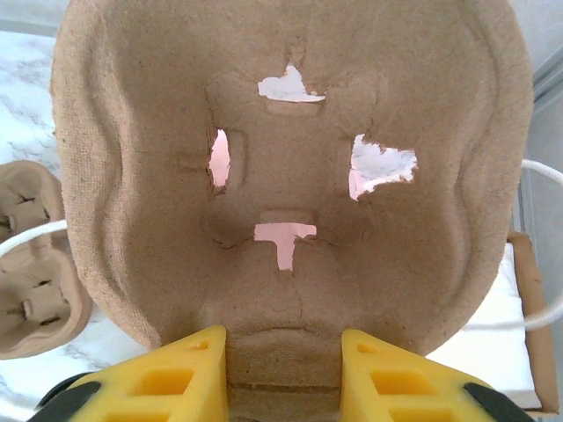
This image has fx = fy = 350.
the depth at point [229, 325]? Roughly 8.8 centimetres
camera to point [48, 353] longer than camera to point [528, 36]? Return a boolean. False
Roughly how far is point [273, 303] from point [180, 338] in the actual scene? Roughly 2.5 centimetres
